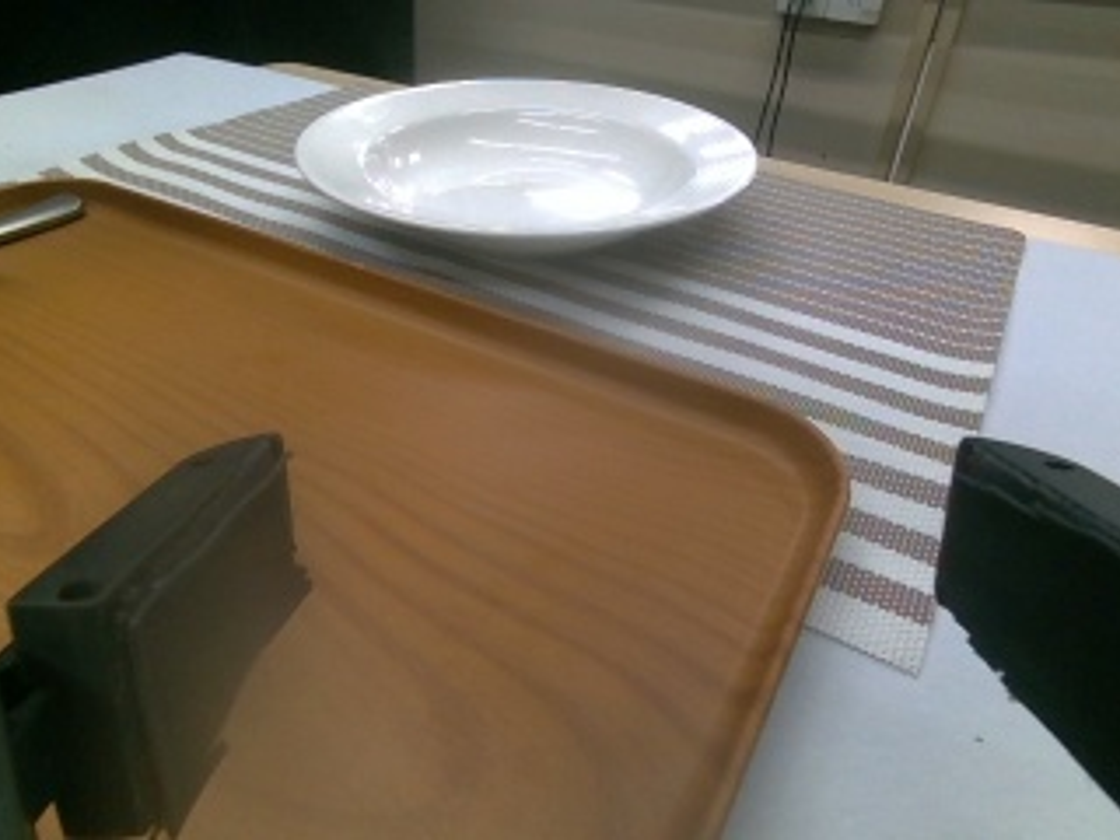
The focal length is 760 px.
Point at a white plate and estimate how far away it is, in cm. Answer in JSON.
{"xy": [512, 166], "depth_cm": 39.8}
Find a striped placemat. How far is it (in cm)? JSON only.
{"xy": [827, 295], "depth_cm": 31.3}
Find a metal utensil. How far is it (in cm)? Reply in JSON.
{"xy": [47, 215], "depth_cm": 33.2}
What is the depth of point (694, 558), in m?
0.192
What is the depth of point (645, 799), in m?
0.144
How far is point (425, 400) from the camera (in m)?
0.239
